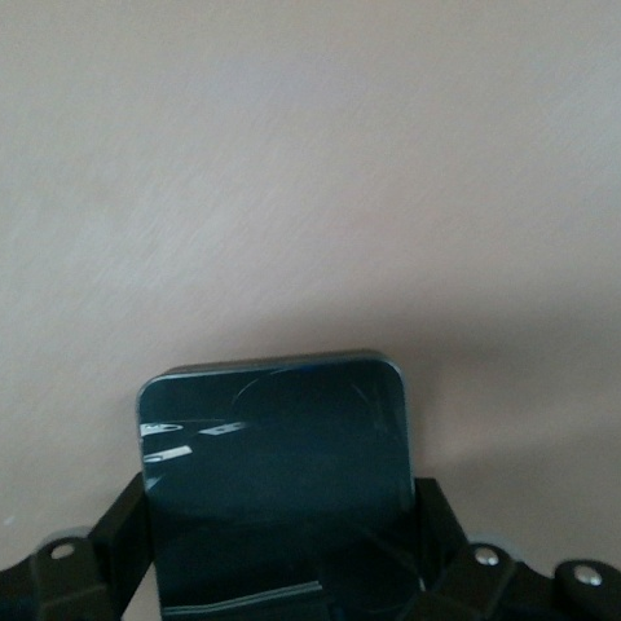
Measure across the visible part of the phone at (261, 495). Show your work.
True span ~ 7.3 cm
Opposite edges: (149, 505), (413, 482)
Apparent span = sqrt((413 - 149)**2 + (505 - 482)**2) = 265 px
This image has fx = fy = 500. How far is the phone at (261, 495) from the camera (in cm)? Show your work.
Distance = focal length * true span / apparent span = 500 * 7.3 / 265 = 13.8 cm
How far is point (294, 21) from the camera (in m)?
0.157
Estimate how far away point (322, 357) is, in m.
0.142
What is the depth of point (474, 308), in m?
0.160
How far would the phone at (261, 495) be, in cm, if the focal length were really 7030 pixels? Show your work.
Distance = focal length * true span / apparent span = 7030 * 7.3 / 265 = 193.7 cm
